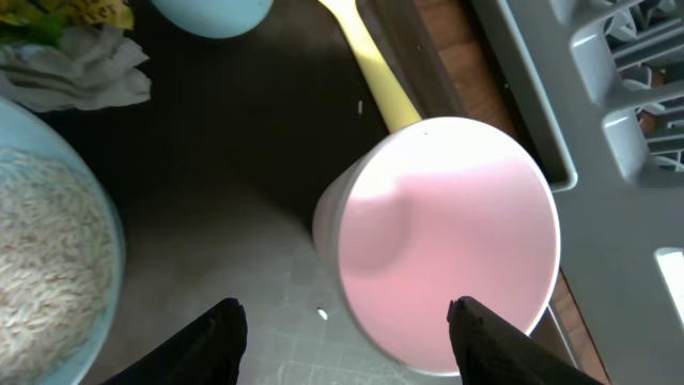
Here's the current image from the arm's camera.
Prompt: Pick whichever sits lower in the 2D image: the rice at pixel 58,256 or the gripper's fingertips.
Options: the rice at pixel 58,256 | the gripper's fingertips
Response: the gripper's fingertips

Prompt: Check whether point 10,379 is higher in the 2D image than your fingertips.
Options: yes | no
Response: no

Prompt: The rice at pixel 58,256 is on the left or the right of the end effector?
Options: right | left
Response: left

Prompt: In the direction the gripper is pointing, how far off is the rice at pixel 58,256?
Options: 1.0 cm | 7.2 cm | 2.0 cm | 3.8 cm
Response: 3.8 cm

